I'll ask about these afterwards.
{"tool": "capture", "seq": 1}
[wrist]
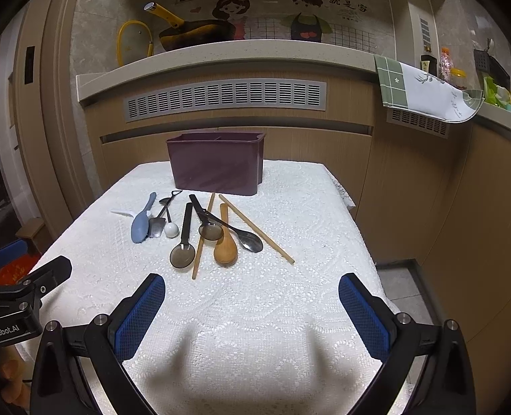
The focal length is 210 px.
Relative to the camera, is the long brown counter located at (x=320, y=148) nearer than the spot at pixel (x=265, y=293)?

no

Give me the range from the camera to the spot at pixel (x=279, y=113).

About 19.4 inches from the camera.

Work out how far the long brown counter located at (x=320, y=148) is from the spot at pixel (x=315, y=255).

Looks like 14.7 inches.

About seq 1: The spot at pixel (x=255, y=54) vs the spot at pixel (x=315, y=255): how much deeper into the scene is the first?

Roughly 5.8 inches.

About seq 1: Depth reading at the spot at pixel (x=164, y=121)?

Somewhere near 20.2 inches.

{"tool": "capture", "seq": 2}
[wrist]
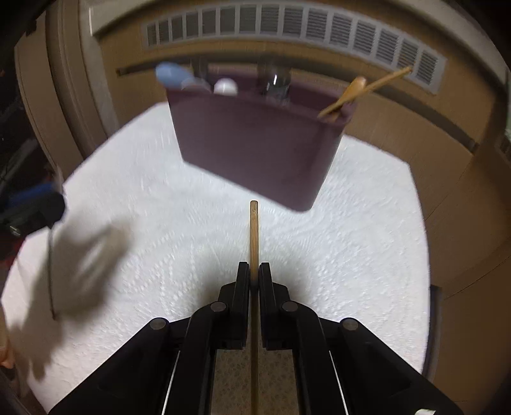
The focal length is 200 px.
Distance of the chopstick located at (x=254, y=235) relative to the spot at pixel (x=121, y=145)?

Roughly 11.3 inches in a straight line.

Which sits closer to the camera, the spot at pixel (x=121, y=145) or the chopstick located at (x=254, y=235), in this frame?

The chopstick located at (x=254, y=235), it seems.

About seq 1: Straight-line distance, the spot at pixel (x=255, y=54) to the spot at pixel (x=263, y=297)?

About 19.7 inches apart.

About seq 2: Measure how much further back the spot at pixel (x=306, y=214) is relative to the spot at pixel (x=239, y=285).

It's 3.8 inches farther away.

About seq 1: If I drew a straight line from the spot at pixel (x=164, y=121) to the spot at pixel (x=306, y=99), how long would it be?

Around 15.5 inches.

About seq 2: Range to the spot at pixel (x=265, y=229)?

Estimated at 7.1 inches.

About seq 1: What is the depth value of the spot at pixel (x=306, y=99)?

Close to 18.3 inches.

